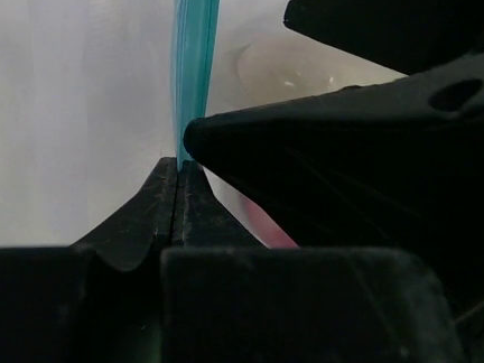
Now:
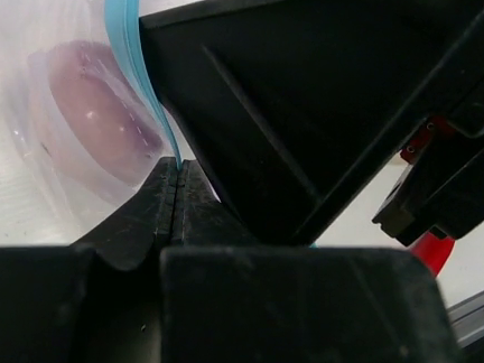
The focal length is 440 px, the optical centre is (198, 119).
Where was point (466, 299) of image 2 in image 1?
hidden
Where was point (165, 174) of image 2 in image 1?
on the gripper
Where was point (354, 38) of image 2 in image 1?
moved
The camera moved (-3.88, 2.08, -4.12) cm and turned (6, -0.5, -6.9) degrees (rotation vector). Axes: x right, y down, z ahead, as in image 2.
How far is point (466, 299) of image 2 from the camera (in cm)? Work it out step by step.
Match in image 1: hidden, so can't triangulate
Depth by eye ~ 41.0 cm
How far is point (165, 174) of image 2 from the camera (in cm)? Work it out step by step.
Match in image 1: it moves with the camera, so can't triangulate
Depth by eye ~ 12.6 cm
